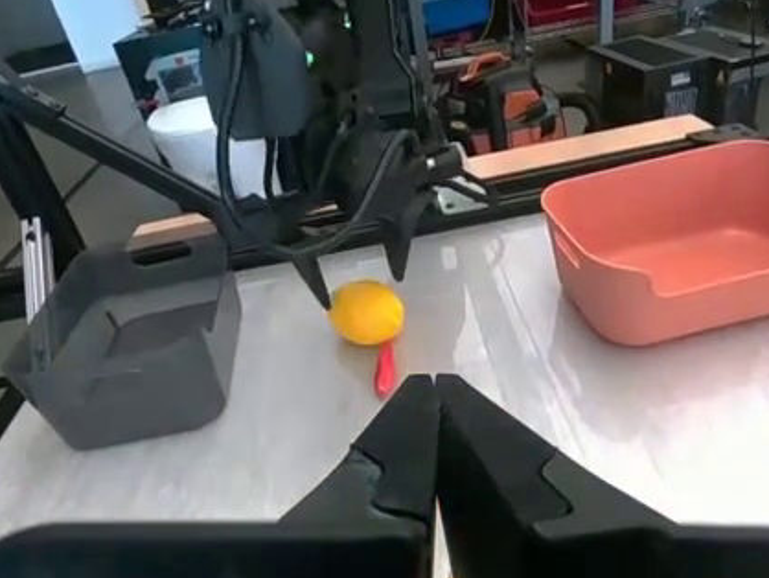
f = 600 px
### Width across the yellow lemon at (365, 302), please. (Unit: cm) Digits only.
5.9

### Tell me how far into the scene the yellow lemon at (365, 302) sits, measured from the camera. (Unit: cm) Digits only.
47.0

